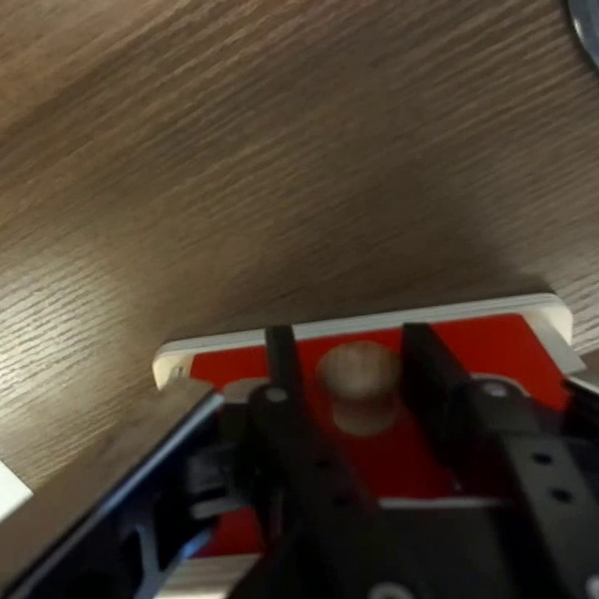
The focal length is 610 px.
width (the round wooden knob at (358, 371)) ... 0.020 m
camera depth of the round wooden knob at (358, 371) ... 0.170 m
